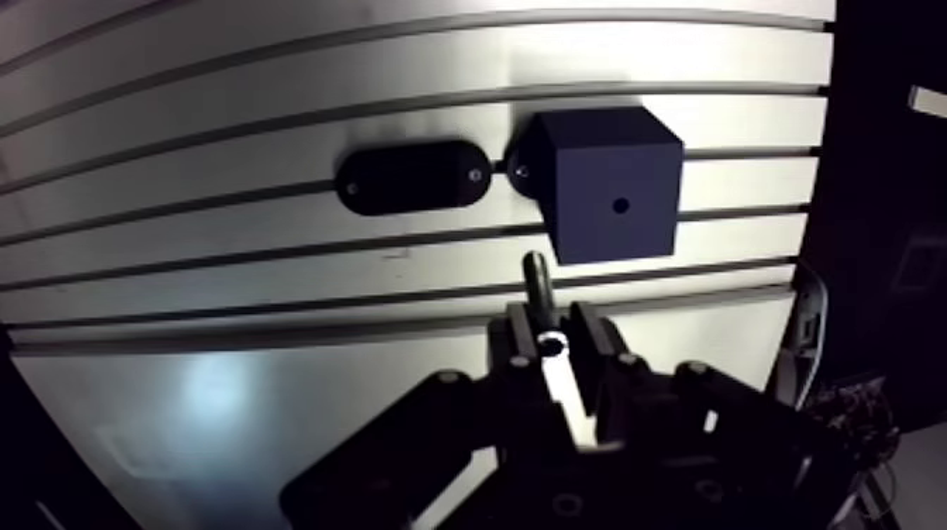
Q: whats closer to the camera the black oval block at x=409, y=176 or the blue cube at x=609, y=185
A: the blue cube
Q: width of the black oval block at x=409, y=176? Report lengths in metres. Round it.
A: 0.05 m
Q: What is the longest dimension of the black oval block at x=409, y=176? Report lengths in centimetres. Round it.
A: 11 cm
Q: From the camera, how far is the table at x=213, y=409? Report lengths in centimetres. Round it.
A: 48 cm
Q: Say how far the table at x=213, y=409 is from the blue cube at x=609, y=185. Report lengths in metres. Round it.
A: 0.41 m
